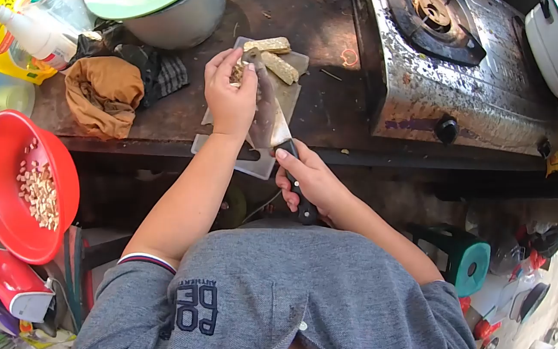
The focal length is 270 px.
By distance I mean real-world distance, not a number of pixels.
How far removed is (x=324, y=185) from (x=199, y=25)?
336 millimetres

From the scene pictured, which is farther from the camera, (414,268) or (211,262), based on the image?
(414,268)

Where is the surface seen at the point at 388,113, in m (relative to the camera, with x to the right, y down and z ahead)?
(0.169, -0.086, 0.371)

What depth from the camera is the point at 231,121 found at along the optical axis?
34.2 cm

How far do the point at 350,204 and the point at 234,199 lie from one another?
81.6cm

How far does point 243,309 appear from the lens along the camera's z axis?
205 mm

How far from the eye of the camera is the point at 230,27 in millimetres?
457

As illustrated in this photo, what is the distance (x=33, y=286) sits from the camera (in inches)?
13.36

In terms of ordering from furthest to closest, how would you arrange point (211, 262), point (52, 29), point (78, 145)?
point (78, 145)
point (52, 29)
point (211, 262)

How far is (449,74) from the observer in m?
0.35

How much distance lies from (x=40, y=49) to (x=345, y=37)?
608mm

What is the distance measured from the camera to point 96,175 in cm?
106.7

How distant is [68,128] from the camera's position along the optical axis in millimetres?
429

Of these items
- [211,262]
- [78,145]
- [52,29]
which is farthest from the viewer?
[78,145]

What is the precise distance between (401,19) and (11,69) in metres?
0.78

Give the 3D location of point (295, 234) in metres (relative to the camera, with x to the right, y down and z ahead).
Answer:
(0.020, 0.068, 0.302)

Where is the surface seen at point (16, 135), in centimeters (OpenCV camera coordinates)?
(-61.1, -8.0, 39.1)

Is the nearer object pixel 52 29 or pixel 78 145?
pixel 52 29

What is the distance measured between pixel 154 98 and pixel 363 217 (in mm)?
403

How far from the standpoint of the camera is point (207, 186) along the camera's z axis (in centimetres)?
33.0

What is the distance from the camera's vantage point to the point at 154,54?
1.335ft

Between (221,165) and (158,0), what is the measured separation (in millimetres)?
279
